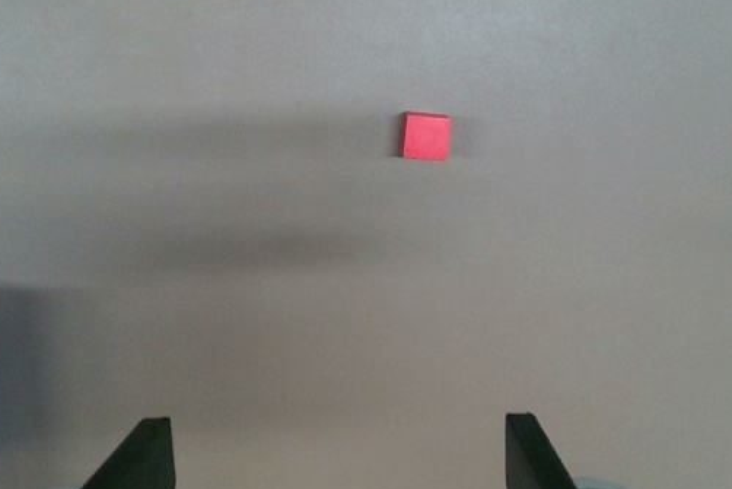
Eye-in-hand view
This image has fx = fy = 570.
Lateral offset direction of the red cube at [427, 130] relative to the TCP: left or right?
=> right
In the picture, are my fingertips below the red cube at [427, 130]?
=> yes
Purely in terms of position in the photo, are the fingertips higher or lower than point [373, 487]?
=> higher
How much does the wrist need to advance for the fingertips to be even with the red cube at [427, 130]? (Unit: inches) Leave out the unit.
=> 12
